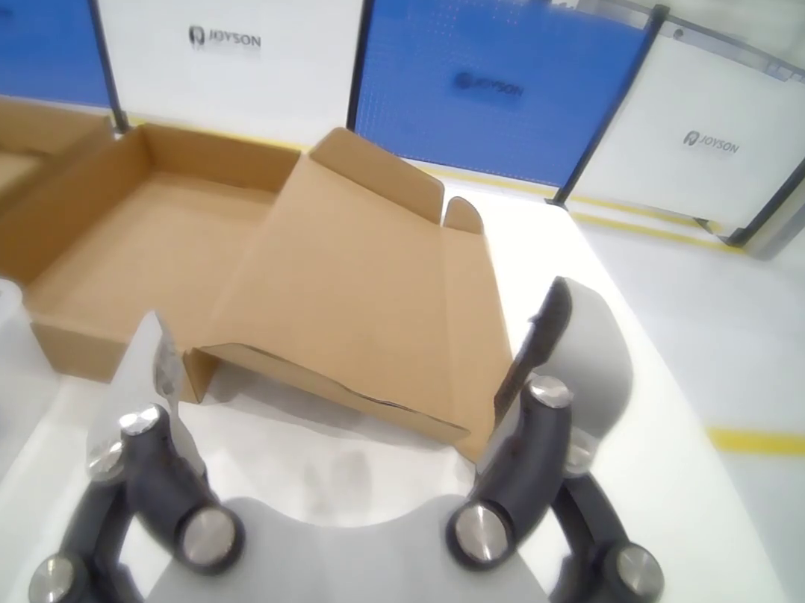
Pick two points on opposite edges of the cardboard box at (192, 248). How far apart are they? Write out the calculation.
Actual span ~ 48.9 cm
Opposite edges: (10, 210), (502, 313)
Span in the image = sqrt((502 - 10)**2 + (313 - 210)**2) = 503 px
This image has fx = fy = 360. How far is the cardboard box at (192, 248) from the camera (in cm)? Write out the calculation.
Distance = focal length * actual span / span in the image = 360 * 48.9 / 503 = 35.0 cm
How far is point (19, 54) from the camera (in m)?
2.07
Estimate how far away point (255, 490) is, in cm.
23.9
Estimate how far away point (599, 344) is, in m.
0.08
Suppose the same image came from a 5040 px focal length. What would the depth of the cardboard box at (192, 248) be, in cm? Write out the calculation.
Distance = focal length * actual span / span in the image = 5040 * 48.9 / 503 = 490.0 cm
